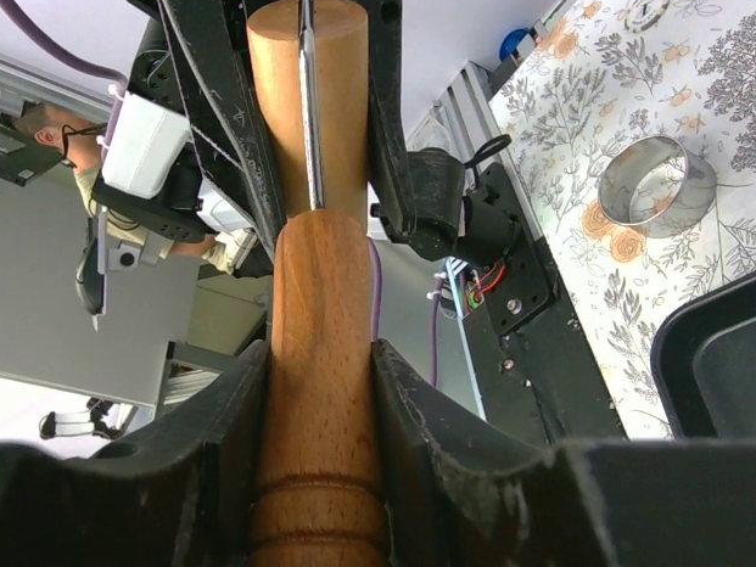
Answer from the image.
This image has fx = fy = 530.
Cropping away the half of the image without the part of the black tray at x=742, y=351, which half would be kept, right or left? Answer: Right
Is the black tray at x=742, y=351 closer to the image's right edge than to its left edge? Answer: Yes
